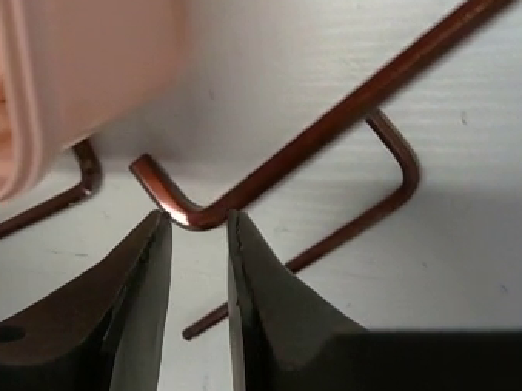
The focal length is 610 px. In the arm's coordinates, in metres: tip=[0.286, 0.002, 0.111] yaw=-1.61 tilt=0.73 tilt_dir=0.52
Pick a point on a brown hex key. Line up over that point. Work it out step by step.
Brown hex key: at (347, 103)
Where the gripper would land: (318, 137)
Error right in the picture ≈ 0.010 m
Error up in the picture ≈ 0.014 m
Picture right, in the arm's axes = (cos(yaw), sin(yaw)) = (cos(-1.61), sin(-1.61)) = (-0.039, -0.999)
Picture up, in the arm's axes = (-sin(yaw), cos(yaw)) = (0.999, -0.039)
Move = error right * picture right + error up * picture up = 0.010 * (-0.039, -0.999) + 0.014 * (0.999, -0.039) = (0.014, -0.011) m
New position = tip + move = (0.286, 0.002) + (0.014, -0.011) = (0.300, -0.009) m
Distance to move = sqrt(0.014^2 + (-0.011)^2) = 0.018 m
Lined up to begin with (within 0.02 m)? 0.018 < 0.02, so yes
